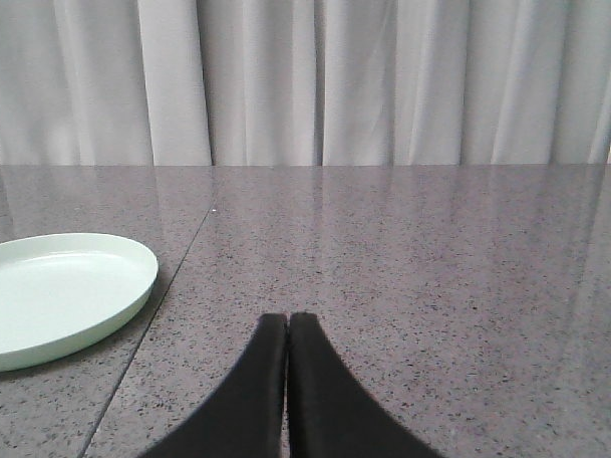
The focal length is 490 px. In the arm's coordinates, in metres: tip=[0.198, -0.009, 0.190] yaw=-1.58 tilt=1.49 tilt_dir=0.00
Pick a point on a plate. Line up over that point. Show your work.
Plate: pixel (47, 295)
Spot straight below the gripper: below the image
Offset right in the image ≈ -0.183 m
Offset up in the image ≈ 0.227 m
Image right, in the arm's axes = (cos(yaw), sin(yaw)) = (cos(-1.58), sin(-1.58)) = (-0.009, -1.000)
Image up, in the arm's axes = (-sin(yaw), cos(yaw)) = (1.000, -0.009)
Move = offset right × image right + offset up × image up = -0.183 × (-0.009, -1.000) + 0.227 × (1.000, -0.009) = (0.229, 0.181) m
Target = tip + move = (0.198, -0.009) + (0.229, 0.181) = (0.427, 0.172) m
Distance to move = √(0.229² + 0.181²) = 0.292 m
Already lined up (within 0.02 m)? 0.292 ≥ 0.02, so no
